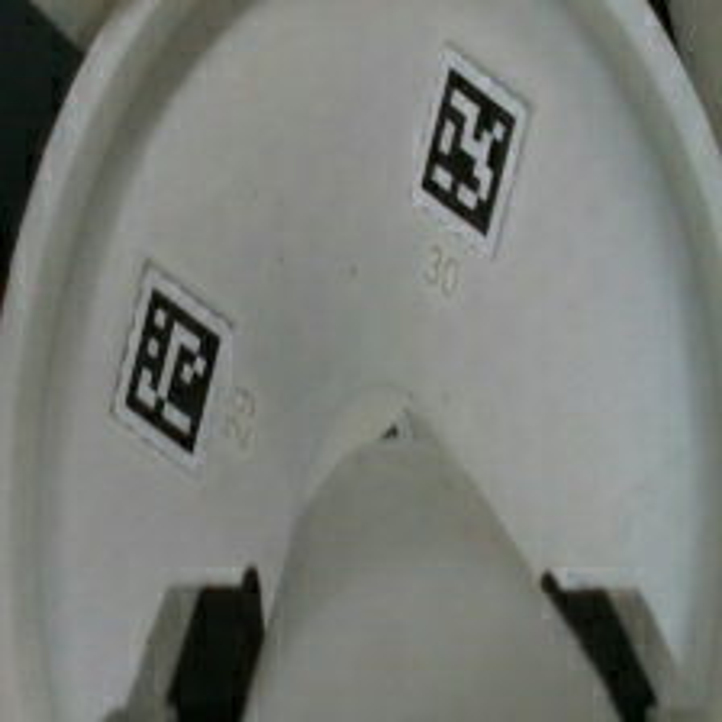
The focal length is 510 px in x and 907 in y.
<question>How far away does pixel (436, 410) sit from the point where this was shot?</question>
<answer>14.0 cm</answer>
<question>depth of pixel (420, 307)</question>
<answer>14.0 cm</answer>
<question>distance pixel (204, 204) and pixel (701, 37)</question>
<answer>13.6 cm</answer>
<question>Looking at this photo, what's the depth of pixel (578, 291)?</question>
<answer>14.0 cm</answer>
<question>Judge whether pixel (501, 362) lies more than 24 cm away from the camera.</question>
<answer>nope</answer>
